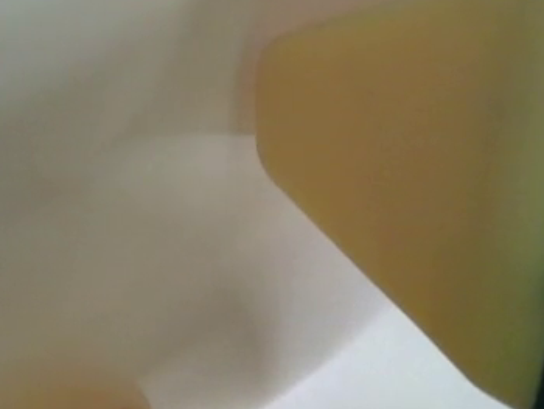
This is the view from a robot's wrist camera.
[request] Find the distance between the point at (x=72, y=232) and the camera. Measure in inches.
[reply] 3.0 inches
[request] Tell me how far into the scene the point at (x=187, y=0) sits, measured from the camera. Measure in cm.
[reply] 7.6 centimeters
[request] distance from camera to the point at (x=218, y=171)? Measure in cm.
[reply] 8.5 centimeters
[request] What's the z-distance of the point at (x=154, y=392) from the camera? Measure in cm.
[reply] 9.0 centimeters
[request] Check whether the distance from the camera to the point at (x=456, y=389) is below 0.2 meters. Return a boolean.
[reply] True
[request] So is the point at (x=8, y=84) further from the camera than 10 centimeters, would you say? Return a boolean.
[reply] False
